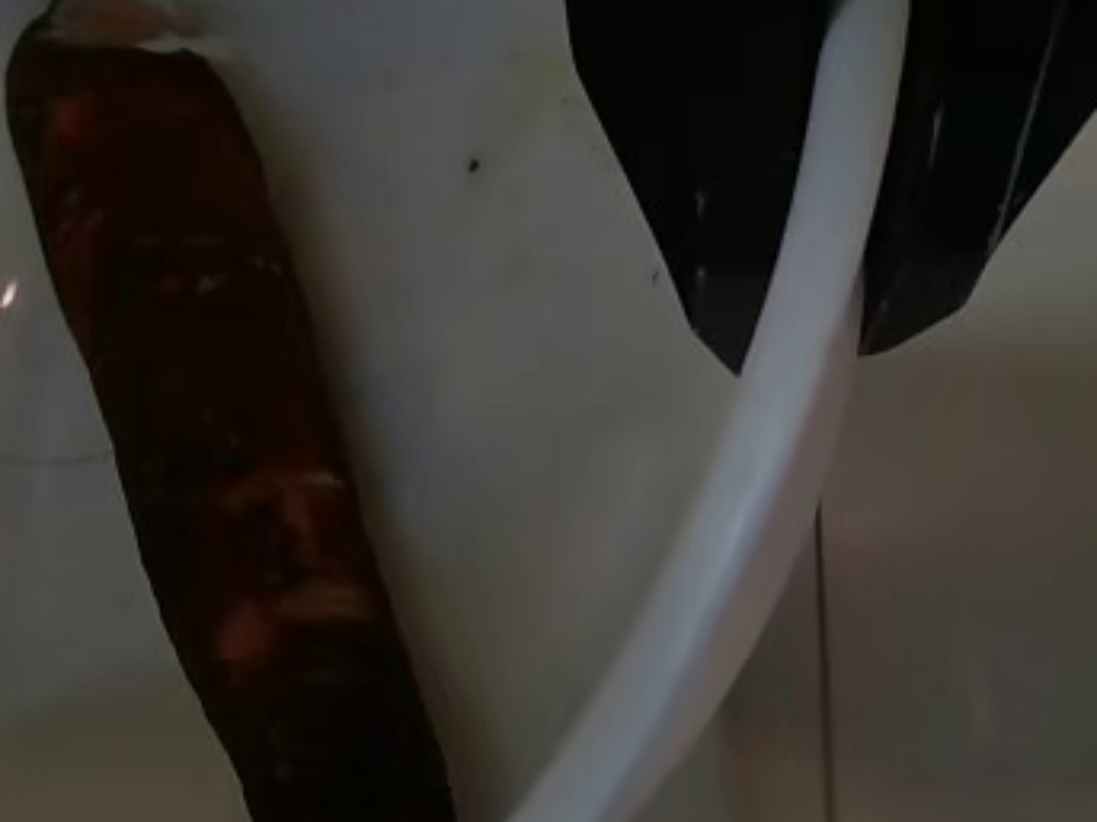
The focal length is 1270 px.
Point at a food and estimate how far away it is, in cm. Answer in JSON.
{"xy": [139, 161], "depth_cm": 14.3}
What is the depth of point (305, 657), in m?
0.12
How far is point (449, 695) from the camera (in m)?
0.13
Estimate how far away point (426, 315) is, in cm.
14.2
